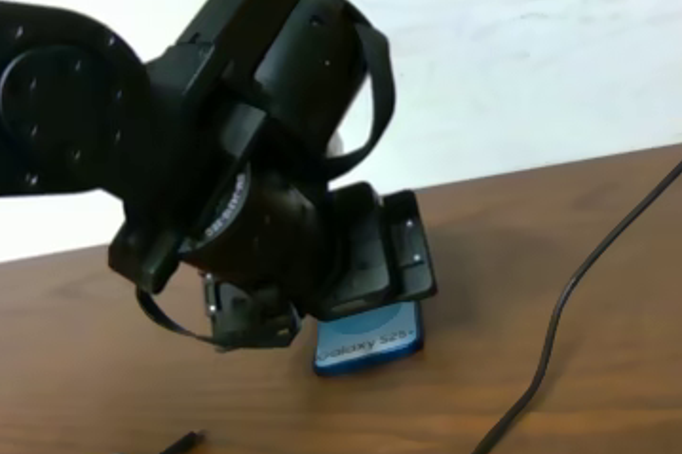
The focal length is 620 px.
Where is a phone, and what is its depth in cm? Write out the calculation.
Location: (373, 337)
Endpoints: (316, 352), (421, 326)
Size in the image = √((421 − 316)² + (352 − 326)²) = 108 px
True size ≈ 7.2 cm
Depth = focal length × true size / size in the image = 620 × 7.2 / 108 = 41.3 cm
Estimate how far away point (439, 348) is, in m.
0.397
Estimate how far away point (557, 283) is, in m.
0.424
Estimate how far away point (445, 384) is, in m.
0.365
